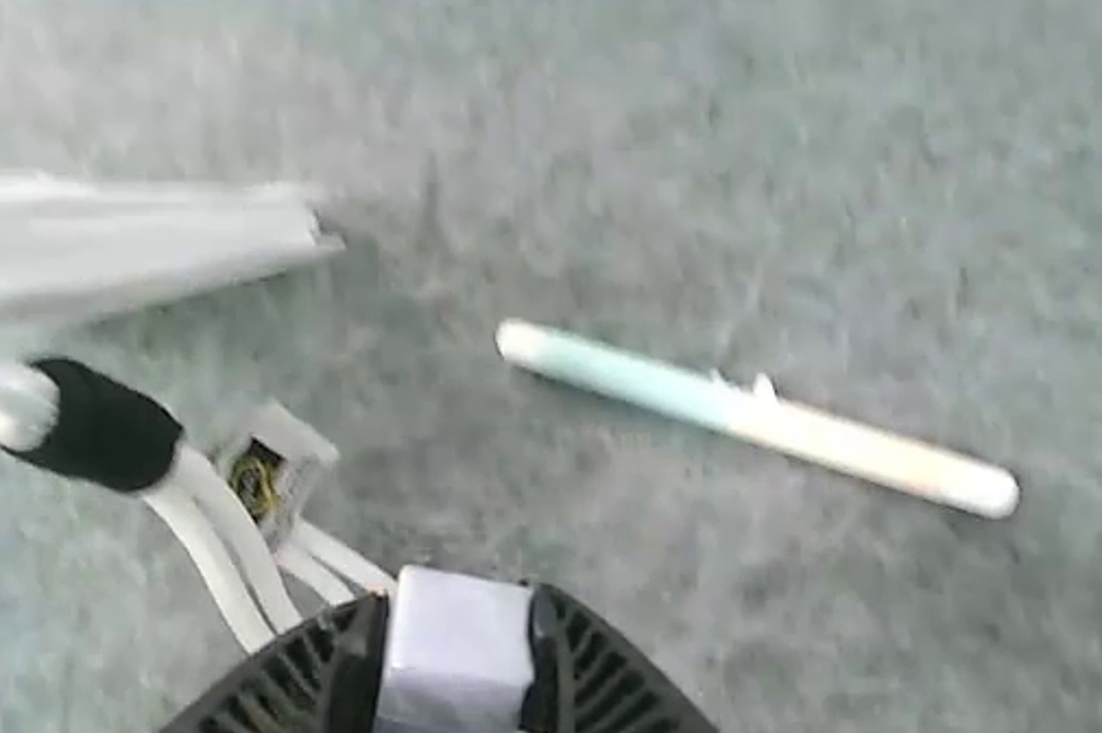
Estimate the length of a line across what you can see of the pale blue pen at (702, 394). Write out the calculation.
Physical size ≈ 15.1 cm
Edge pixels: (498, 329), (1018, 495)
Size in the image = √((1018 - 498)² + (495 - 329)²) = 546 px
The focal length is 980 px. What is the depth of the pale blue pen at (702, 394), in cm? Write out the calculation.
Depth = focal length · physical size / size in the image = 980 · 15.1 / 546 = 27.1 cm
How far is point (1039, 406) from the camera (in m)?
0.261
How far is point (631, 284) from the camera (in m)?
0.305
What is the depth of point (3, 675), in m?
0.319
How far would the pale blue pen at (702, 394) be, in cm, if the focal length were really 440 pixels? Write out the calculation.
Depth = focal length · physical size / size in the image = 440 · 15.1 / 546 = 12.2 cm
